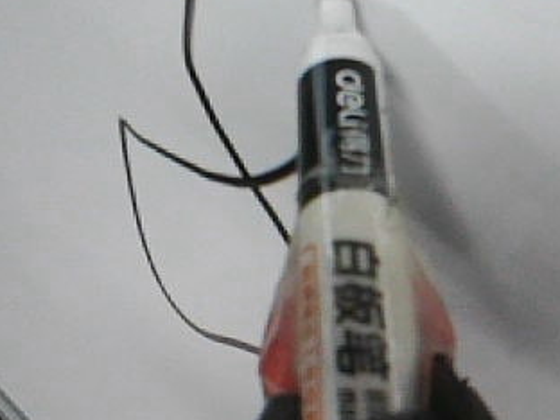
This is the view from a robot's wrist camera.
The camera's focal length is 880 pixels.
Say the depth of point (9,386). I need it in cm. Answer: approximately 39.9 cm
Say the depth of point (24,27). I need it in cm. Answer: approximately 25.9 cm
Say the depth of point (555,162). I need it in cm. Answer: approximately 15.0 cm
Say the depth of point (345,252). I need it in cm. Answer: approximately 11.8 cm
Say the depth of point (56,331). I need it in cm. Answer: approximately 33.4 cm
